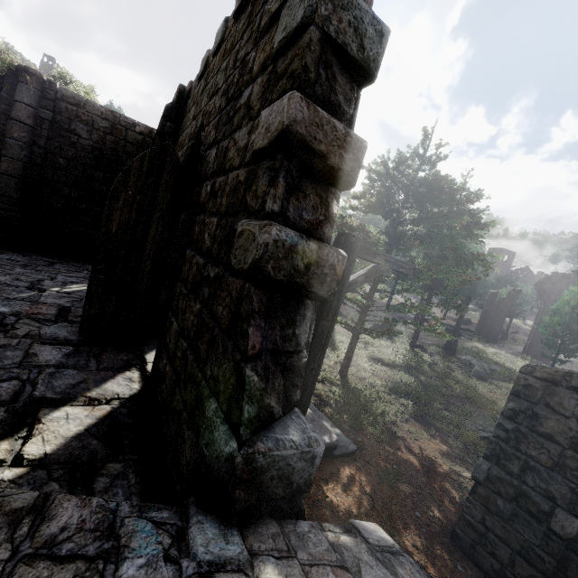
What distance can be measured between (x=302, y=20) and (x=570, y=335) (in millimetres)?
28961

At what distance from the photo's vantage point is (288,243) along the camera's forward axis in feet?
6.71

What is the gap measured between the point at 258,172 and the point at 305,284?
1.01 metres

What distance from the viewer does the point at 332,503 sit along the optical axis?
5.54m

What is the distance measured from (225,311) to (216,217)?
49.5 inches

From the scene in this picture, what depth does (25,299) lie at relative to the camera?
20.1 ft

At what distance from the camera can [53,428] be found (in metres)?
3.11

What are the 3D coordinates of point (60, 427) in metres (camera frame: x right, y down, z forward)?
(-2.49, 1.51, 3.15)

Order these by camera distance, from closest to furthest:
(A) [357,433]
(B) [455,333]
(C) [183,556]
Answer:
1. (C) [183,556]
2. (A) [357,433]
3. (B) [455,333]

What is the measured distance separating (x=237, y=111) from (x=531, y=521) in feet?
24.8

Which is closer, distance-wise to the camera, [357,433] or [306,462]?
[306,462]

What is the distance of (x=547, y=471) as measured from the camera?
470 cm

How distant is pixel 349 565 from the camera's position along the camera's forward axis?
69.3 inches

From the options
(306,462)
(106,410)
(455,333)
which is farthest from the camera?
(455,333)

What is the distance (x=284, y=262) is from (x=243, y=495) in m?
1.50

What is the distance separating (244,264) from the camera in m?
2.20

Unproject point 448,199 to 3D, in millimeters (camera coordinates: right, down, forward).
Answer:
(5826, -3284, 10562)

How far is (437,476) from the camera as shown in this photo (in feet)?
24.2

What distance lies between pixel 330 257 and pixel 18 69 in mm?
13646

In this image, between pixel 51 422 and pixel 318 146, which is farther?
pixel 51 422

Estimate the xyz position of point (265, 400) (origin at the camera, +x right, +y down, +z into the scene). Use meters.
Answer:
(-0.17, 0.80, 2.07)

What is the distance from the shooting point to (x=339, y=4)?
2139 millimetres

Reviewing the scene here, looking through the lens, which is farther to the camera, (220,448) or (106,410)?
(106,410)
